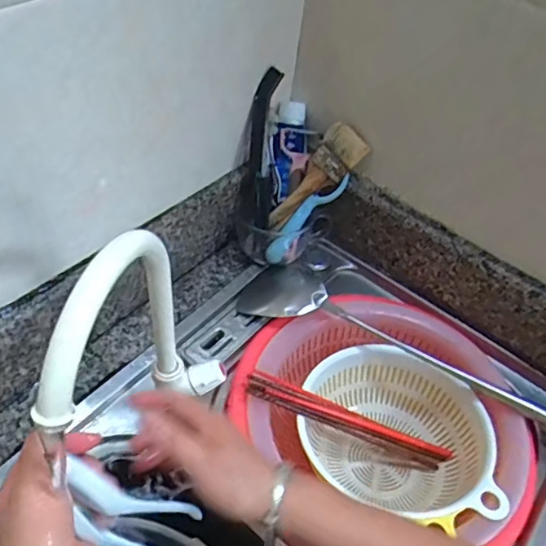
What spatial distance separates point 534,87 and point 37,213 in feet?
1.577

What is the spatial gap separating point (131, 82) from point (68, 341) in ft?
0.931

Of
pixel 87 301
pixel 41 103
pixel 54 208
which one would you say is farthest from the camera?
pixel 54 208

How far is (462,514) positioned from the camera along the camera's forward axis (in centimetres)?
52.4

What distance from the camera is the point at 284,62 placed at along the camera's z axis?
0.660m

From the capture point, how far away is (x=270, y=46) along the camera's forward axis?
0.632 metres

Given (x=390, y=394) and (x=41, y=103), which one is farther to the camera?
(x=390, y=394)

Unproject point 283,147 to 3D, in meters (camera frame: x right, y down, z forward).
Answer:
(0.013, -0.161, 0.711)

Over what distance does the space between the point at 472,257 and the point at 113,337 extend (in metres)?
0.427

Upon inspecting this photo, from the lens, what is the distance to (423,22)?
603mm

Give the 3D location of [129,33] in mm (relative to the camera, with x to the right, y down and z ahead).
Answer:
(-121, -202, 467)

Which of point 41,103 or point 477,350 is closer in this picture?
point 41,103

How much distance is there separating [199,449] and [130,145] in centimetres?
29.8

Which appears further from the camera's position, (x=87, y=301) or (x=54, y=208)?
(x=54, y=208)

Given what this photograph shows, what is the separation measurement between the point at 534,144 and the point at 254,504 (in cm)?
44.6

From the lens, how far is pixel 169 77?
0.529 meters

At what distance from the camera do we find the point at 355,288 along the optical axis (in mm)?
765

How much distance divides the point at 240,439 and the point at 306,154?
0.409 m

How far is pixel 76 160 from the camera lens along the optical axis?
19.30 inches

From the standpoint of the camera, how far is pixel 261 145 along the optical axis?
67.5 centimetres

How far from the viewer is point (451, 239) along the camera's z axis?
663 mm

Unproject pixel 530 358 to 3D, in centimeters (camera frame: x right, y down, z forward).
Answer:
(30.6, 10.2, 65.8)

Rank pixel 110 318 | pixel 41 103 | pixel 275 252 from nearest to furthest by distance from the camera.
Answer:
pixel 41 103
pixel 110 318
pixel 275 252
